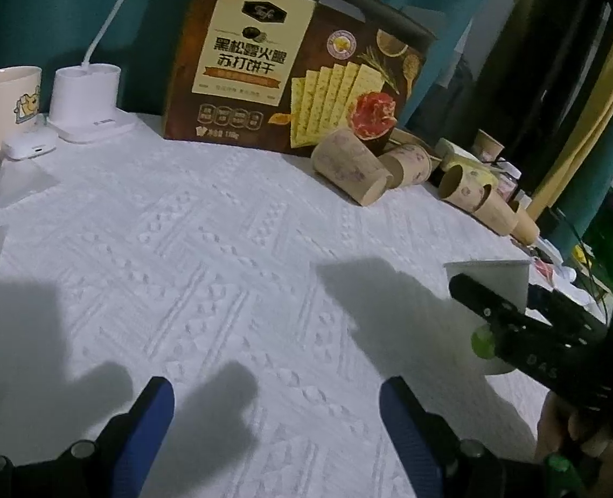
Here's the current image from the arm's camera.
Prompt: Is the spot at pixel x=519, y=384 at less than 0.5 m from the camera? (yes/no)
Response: Yes

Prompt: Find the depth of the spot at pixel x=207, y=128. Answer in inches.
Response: 15.0 in

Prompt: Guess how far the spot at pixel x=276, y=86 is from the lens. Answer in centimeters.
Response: 37.9 cm

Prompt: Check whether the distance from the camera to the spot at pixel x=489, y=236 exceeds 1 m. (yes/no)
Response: No

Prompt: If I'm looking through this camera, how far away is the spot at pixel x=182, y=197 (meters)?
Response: 0.279 m

